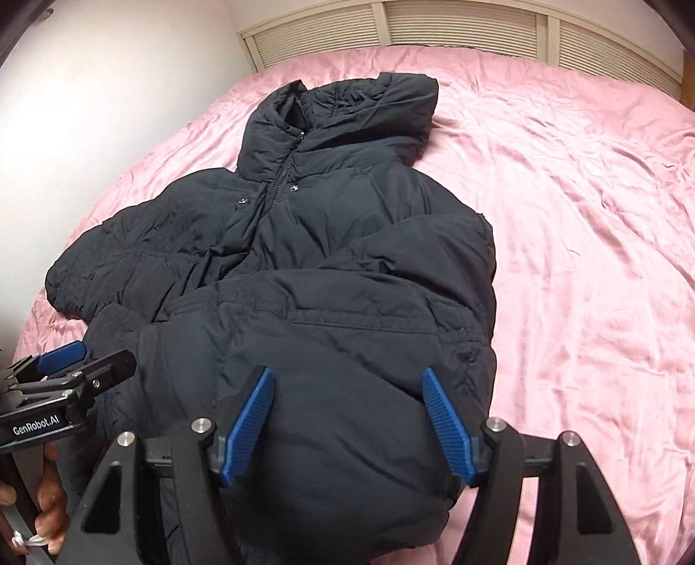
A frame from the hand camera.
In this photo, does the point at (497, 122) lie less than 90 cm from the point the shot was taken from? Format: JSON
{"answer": true}
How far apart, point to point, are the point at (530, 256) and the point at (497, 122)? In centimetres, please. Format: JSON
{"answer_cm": 30}
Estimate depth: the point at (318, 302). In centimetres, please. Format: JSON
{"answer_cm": 15}
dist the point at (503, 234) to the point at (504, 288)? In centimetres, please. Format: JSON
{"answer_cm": 7}
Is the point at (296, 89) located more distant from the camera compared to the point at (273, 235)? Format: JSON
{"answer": true}
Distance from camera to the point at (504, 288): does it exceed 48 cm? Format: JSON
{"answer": false}
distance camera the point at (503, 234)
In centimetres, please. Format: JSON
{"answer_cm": 26}
